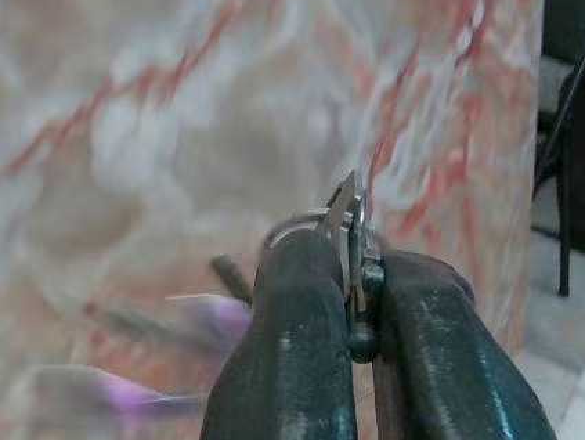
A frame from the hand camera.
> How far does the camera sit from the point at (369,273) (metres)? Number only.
0.089
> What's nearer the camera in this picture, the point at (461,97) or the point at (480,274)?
point at (461,97)
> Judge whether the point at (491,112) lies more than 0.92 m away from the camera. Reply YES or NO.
NO
